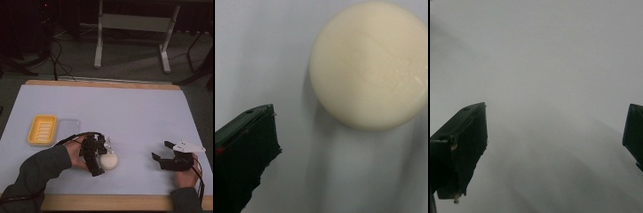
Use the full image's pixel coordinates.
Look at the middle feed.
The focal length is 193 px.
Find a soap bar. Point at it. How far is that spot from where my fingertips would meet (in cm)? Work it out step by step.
Where the fingertips would meet: at (368, 117), depth ≈ 11.2 cm
Soap bar: at (375, 64), depth ≈ 9.2 cm
Forward = object depth - fingertip depth = 9.2 - 11.2 = -2.0 cm
Right of the fingertips ≈ 0.1 cm
Down from the fingertips ≈ -2.7 cm
Straight-line distance = √(forward² + right² + down²) = √((-2.0)² + 0.1² + (-2.7)²) = 3.4 cm
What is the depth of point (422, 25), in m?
0.094
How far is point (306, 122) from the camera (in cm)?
13.0
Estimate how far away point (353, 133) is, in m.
0.128
